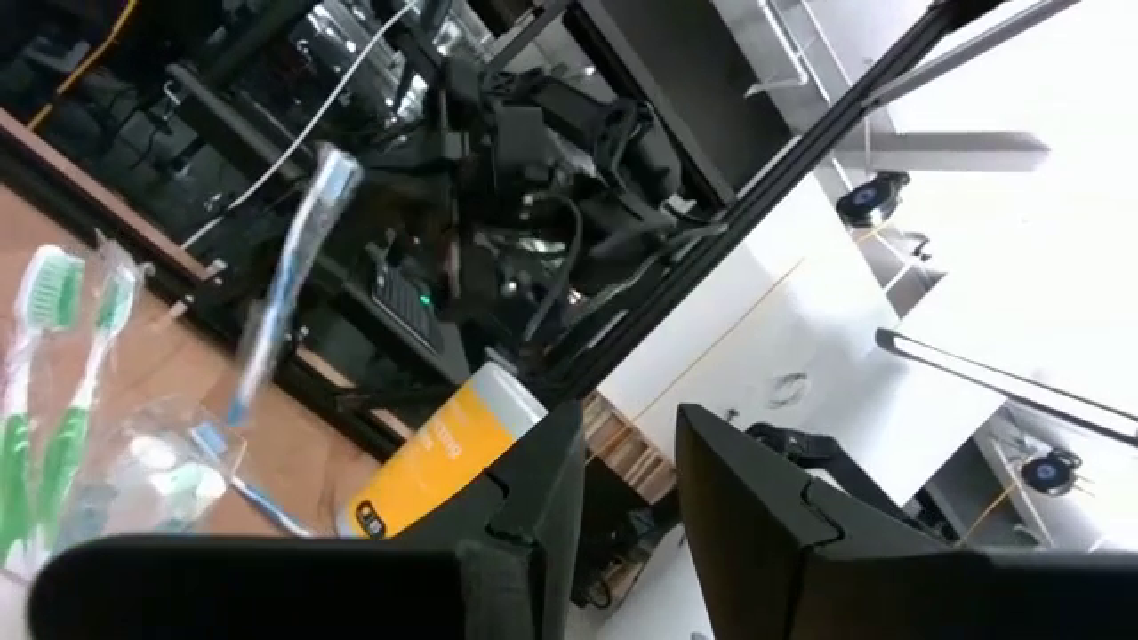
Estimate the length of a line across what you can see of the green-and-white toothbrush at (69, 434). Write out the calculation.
Real size ≈ 11.1 cm
Endpoints: (37, 534), (125, 267)
Apparent size = √((125 − 37)² + (534 − 267)²) = 281 px
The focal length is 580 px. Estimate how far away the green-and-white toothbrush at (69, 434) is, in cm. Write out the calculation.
Distance from the camera = focal length × real size ÷ apparent size = 580 × 11.1 ÷ 281 = 22.9 cm
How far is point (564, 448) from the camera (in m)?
0.083
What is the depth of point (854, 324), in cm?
356.3
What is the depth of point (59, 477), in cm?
23.3
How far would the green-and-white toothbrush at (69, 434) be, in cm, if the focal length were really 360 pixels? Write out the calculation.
Distance from the camera = focal length × real size ÷ apparent size = 360 × 11.1 ÷ 281 = 14.2 cm
